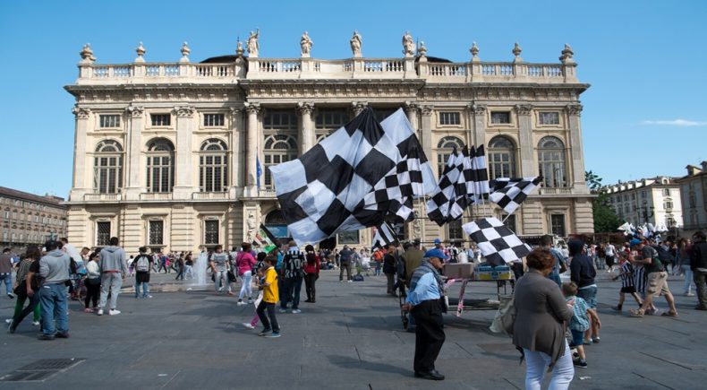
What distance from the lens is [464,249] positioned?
120 ft

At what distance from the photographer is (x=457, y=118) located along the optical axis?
41.0 m

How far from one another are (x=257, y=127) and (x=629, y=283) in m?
31.6

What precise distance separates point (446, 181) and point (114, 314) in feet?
31.4

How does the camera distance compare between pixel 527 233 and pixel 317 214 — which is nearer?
pixel 317 214

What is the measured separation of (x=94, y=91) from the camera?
129 feet

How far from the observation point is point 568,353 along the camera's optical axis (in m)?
4.90

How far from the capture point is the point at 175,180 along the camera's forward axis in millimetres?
38688

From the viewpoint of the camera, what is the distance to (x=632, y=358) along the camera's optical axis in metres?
7.35

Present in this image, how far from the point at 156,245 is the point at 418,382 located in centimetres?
3577

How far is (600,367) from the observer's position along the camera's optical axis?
6.90 metres

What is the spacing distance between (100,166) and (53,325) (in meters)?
33.9

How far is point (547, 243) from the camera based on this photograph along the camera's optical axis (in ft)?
29.9

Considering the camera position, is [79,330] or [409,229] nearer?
[79,330]

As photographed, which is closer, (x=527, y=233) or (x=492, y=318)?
(x=492, y=318)

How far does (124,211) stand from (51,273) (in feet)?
102

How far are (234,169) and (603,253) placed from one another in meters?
27.3

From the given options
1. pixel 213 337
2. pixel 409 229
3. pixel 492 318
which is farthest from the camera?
pixel 409 229

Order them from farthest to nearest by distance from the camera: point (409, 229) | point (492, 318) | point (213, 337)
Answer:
point (409, 229), point (492, 318), point (213, 337)

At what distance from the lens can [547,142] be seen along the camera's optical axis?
41.3 metres

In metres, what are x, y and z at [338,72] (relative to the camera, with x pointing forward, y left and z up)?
(40.06, 1.20, 9.99)

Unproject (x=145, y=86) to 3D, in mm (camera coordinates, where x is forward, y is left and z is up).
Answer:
(39031, 16523, 8599)

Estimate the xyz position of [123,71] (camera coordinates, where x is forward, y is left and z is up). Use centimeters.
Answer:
(4028, 1881, 1012)
